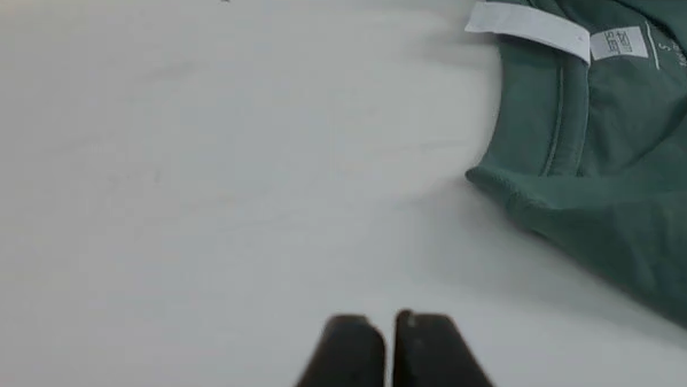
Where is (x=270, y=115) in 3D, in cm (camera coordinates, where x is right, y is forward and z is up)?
(-2.6, 36.0, 2.7)

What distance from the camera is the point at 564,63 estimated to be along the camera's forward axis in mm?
354

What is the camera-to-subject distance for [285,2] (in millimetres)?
410

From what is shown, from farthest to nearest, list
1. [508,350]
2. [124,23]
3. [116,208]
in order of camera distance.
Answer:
[124,23], [116,208], [508,350]

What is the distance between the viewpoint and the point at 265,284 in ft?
1.001

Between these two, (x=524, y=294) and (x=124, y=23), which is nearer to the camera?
(x=524, y=294)

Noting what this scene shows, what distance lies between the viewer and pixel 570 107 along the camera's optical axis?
0.341 m

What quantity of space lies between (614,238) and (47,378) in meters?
0.162

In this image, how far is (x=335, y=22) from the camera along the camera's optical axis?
1.309 ft

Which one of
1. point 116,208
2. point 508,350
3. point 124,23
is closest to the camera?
point 508,350

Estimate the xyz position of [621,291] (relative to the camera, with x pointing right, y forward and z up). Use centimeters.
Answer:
(8.0, 30.0, -2.8)

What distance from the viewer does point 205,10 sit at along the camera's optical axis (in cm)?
40.6

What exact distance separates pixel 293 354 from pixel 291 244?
0.041m

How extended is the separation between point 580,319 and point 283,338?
8.4cm

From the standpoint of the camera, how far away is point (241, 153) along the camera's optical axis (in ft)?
1.135

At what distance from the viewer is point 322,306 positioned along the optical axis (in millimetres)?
299

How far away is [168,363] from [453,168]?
11.3 cm

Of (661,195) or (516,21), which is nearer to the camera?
(661,195)

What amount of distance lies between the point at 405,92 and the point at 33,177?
0.424 feet

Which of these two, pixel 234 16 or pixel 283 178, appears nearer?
pixel 283 178

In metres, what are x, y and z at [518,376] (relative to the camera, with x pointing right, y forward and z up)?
(0.047, 0.281, -0.049)

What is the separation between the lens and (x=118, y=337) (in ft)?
0.964

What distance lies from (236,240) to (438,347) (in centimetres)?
21.7
